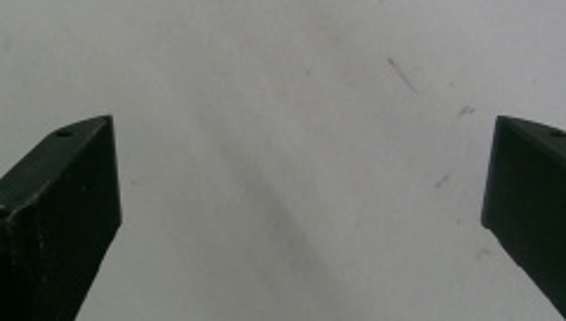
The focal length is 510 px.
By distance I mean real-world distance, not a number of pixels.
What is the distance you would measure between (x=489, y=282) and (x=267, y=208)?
79 millimetres

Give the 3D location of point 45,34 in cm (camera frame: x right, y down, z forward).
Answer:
(-8.2, -4.4, 17.1)

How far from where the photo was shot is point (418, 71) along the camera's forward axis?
183mm

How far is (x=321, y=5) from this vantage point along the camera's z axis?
0.181m

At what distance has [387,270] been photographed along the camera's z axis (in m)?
0.177

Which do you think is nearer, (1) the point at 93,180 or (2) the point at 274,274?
(1) the point at 93,180

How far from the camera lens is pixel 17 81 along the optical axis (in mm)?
169

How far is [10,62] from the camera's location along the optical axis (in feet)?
0.553

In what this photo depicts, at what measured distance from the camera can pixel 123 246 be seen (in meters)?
0.169

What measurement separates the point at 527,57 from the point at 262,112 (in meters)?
0.098

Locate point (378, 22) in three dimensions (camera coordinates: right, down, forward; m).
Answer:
(0.034, -0.050, 0.183)

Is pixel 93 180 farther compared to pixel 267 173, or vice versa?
pixel 267 173

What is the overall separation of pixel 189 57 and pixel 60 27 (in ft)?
0.153

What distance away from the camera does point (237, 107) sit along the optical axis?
0.577 feet

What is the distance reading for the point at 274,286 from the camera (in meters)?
0.173

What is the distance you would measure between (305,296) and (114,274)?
2.48 inches

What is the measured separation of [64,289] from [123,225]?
0.312 ft

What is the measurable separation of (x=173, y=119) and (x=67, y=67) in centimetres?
4.1

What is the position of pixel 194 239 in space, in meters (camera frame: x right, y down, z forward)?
(-0.030, 0.026, 0.172)

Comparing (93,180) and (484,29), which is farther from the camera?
(484,29)

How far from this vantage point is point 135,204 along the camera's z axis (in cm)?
17.0
